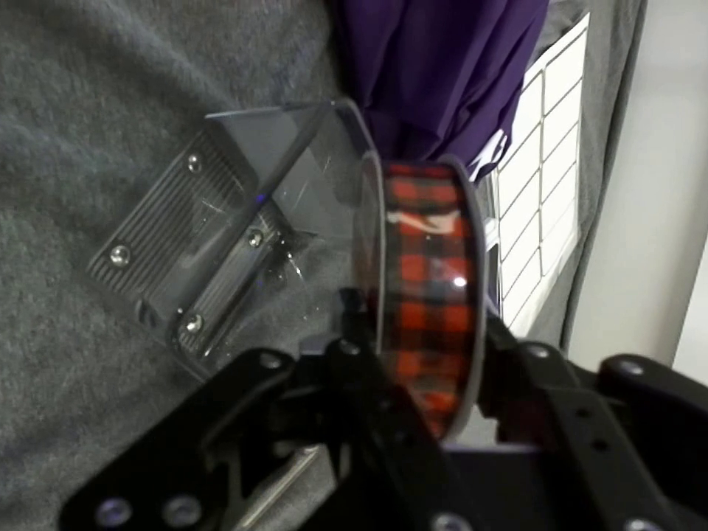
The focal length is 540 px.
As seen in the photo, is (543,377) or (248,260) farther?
(248,260)

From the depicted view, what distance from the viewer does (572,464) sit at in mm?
86

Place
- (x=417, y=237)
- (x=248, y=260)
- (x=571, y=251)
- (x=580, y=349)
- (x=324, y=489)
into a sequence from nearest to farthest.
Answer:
(x=417, y=237) → (x=248, y=260) → (x=324, y=489) → (x=571, y=251) → (x=580, y=349)

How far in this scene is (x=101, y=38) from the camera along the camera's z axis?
0.182m

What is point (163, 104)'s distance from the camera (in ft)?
0.679

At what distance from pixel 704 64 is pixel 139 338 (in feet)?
2.427

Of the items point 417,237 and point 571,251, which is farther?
point 571,251

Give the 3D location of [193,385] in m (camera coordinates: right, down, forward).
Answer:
(-0.077, 0.057, 0.254)

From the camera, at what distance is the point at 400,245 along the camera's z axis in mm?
145

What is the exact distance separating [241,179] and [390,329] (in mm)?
135

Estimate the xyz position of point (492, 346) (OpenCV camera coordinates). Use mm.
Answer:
(35, 21, 140)

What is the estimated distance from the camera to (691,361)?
0.781 meters

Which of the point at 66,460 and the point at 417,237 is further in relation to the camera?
the point at 66,460

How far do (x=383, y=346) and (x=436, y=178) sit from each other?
0.171 feet

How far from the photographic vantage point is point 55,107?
0.175m

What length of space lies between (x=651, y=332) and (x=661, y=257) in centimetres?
11.3

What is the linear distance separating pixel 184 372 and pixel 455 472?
19.4cm

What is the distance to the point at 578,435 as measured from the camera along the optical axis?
0.093 metres

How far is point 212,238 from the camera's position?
0.794 feet

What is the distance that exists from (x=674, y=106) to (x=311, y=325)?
0.625 metres

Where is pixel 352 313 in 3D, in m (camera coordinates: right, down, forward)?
(0.000, 0.013, 0.150)

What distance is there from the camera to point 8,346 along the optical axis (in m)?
0.181

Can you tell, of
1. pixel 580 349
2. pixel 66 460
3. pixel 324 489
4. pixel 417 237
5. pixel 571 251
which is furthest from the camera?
pixel 580 349
